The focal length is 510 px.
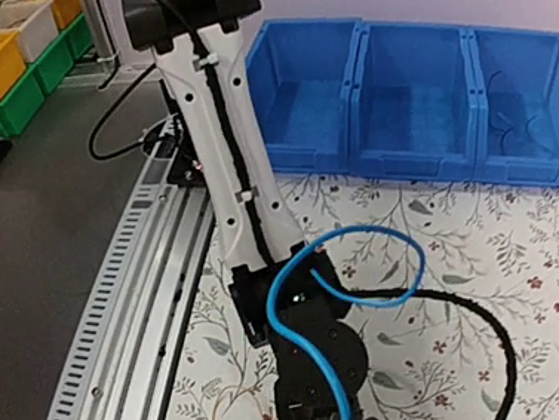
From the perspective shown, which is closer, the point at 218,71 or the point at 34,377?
the point at 218,71

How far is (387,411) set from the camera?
17.49 inches

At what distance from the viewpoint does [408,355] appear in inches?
18.85

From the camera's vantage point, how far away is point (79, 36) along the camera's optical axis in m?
0.95

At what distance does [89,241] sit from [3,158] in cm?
30.4

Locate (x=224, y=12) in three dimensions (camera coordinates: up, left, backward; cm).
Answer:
(12.7, 3.8, -31.1)

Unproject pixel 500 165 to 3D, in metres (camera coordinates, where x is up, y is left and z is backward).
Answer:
(0.052, -0.263, -0.561)

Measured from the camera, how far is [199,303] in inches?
21.88

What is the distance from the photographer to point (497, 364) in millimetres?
454

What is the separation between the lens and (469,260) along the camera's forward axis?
1.772 ft

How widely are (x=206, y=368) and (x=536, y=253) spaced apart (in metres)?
0.39

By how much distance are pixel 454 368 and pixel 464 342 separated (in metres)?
0.03

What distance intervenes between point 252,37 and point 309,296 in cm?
59.8

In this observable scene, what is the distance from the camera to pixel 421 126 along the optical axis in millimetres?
692

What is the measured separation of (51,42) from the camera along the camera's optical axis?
2.855ft

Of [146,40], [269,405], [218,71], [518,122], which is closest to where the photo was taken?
[146,40]

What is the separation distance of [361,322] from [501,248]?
188mm

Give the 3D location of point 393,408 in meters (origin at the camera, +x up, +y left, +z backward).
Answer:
(-0.189, -0.104, -0.445)

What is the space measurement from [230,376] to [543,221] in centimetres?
40.5

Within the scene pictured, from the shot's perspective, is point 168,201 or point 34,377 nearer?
point 34,377

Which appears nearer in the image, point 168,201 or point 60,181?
point 168,201

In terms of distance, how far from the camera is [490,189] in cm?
60.4

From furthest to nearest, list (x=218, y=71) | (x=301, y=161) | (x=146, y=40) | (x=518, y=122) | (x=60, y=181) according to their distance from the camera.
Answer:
1. (x=60, y=181)
2. (x=518, y=122)
3. (x=301, y=161)
4. (x=218, y=71)
5. (x=146, y=40)
